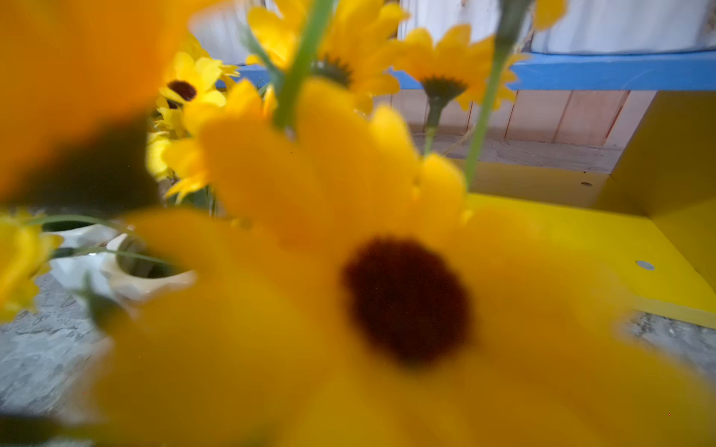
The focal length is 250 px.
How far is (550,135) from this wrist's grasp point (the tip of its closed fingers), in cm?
52.2

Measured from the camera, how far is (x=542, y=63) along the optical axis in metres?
0.137

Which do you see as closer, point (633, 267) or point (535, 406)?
point (535, 406)

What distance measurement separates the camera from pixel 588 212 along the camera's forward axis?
0.808 ft

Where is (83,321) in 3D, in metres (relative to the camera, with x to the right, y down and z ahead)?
(-0.204, 0.074, 0.196)

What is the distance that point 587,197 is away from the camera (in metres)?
0.270

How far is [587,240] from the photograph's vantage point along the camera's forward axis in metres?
0.218

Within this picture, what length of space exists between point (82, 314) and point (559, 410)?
296 millimetres

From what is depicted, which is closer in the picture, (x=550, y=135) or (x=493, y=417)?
(x=493, y=417)

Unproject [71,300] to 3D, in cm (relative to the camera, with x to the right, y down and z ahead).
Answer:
(-23.1, 6.4, 21.2)

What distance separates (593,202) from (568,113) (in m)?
0.230

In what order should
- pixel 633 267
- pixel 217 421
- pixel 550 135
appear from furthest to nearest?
pixel 550 135 → pixel 633 267 → pixel 217 421

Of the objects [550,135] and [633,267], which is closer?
[633,267]

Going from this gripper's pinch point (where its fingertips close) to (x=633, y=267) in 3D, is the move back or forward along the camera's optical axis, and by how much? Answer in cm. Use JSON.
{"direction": "forward", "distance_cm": 9.7}

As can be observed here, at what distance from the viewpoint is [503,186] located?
0.301 metres

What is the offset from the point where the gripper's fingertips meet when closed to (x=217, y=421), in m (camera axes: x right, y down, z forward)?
(-0.022, -0.019, -0.053)

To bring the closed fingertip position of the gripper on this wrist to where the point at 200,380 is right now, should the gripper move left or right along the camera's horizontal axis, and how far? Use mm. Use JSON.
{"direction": "left", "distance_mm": 25}

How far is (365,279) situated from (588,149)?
51.7cm

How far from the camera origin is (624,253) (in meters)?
0.204

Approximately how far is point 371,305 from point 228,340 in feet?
0.103

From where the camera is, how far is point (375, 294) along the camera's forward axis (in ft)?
0.202

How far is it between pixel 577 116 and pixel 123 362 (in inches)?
22.82

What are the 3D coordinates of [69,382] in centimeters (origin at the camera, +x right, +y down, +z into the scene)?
(-17.5, 9.7, 15.9)

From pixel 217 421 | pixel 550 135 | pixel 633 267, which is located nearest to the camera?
pixel 217 421

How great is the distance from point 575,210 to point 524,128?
25.2 centimetres

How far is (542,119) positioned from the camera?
0.424 m

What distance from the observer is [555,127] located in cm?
42.2
